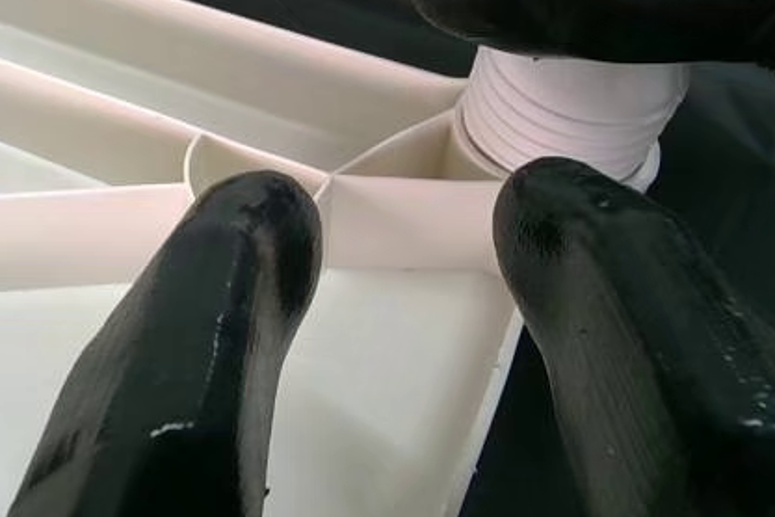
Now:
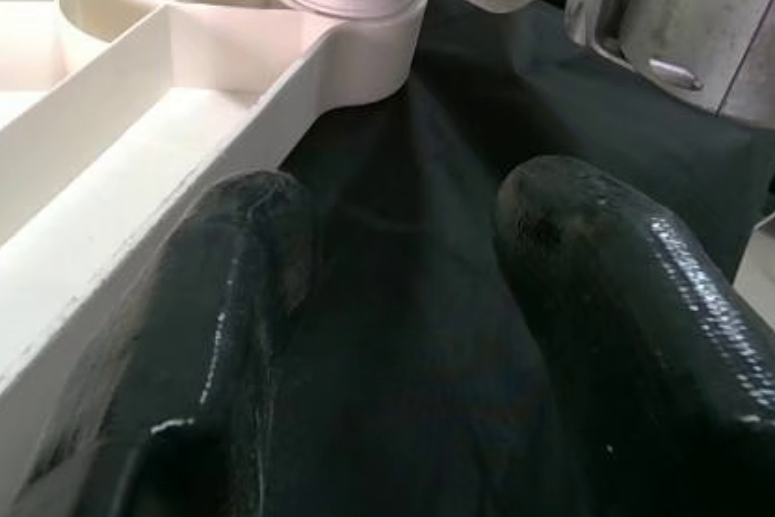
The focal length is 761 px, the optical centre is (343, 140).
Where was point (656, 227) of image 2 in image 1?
on the gripper
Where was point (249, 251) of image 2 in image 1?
on the gripper
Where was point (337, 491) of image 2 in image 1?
out of view
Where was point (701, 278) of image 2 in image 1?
on the gripper
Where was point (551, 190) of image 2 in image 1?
on the gripper
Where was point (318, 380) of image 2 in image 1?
out of view
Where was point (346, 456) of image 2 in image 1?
out of view
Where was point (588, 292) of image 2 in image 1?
on the gripper
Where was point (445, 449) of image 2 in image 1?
out of view
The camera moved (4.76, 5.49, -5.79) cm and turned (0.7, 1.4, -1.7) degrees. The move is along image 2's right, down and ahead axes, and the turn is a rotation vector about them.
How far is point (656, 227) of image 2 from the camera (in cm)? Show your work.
In image 1: it moves with the camera, so can't triangulate
Estimated depth ≈ 7.5 cm
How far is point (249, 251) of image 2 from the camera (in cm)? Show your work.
In image 1: it moves with the camera, so can't triangulate
Estimated depth ≈ 7.5 cm
